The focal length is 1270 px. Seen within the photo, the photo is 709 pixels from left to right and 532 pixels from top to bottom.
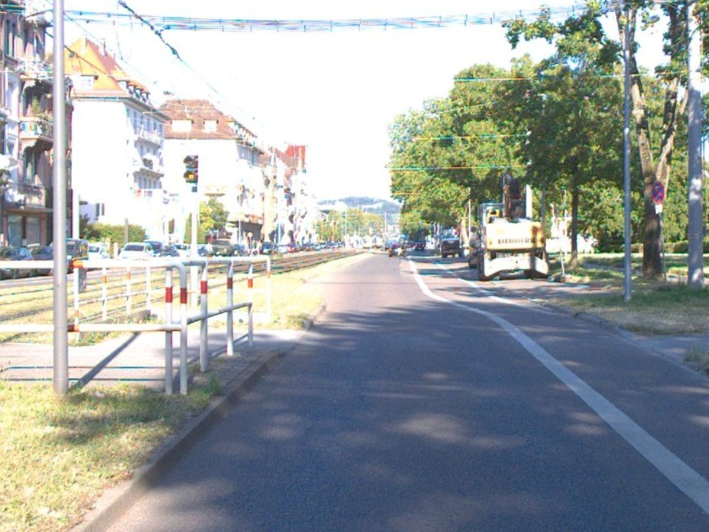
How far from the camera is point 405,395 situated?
41.4 ft

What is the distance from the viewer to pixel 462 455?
9112mm

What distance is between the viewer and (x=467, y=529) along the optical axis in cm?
681

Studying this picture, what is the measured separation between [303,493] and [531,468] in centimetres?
176

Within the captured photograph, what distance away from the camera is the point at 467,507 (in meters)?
7.32

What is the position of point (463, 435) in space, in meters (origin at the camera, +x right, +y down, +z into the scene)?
(0.89, 1.30, 10.20)

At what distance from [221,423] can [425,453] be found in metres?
2.03

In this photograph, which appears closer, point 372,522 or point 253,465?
point 372,522

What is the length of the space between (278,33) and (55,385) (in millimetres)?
23238

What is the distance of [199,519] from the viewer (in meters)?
7.01

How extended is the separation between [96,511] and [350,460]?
2531mm

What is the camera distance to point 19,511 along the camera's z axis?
20.9 ft

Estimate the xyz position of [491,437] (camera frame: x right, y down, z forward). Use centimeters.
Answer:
(108, 129, 998)

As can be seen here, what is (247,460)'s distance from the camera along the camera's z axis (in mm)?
8903

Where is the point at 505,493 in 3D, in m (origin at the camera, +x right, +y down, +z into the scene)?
(0.93, 1.33, 7.76)

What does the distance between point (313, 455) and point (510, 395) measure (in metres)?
4.08

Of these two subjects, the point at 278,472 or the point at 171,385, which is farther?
the point at 171,385

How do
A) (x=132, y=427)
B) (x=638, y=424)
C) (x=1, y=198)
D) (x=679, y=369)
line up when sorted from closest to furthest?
(x=132, y=427), (x=638, y=424), (x=679, y=369), (x=1, y=198)

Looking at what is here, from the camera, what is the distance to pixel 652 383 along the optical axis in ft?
45.6

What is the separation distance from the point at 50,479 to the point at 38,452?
1027 millimetres

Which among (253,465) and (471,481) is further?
(253,465)

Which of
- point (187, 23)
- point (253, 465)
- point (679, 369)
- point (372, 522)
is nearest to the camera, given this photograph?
point (372, 522)

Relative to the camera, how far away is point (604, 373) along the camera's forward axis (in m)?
15.0
